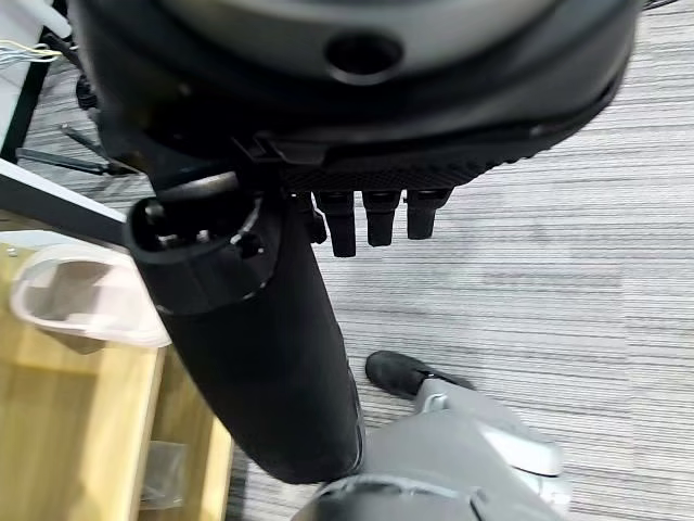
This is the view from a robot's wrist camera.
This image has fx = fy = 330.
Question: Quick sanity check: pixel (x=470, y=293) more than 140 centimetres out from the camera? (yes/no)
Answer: No

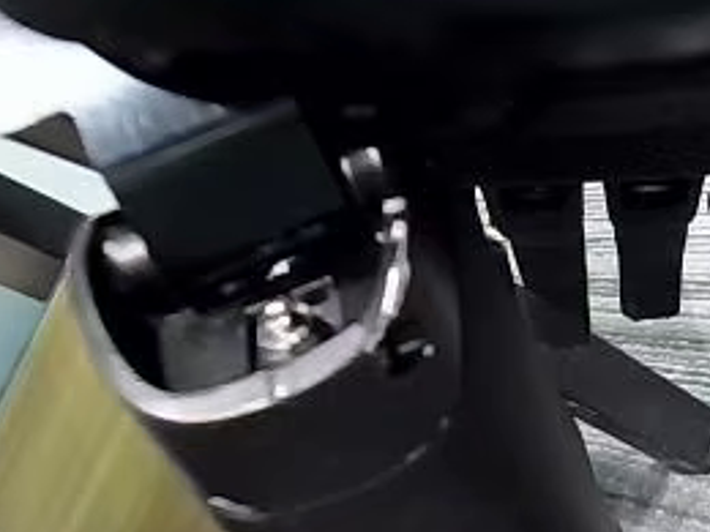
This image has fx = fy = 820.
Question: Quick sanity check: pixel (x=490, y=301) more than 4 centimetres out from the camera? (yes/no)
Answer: Yes

